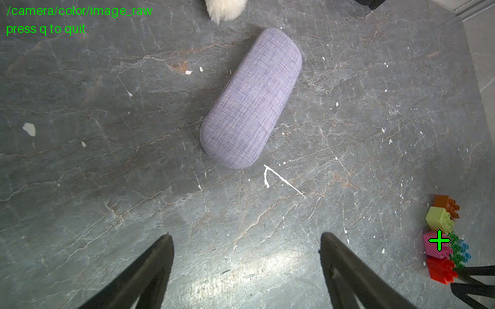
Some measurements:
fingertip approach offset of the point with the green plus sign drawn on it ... 12.9 cm
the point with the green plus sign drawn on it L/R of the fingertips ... Right
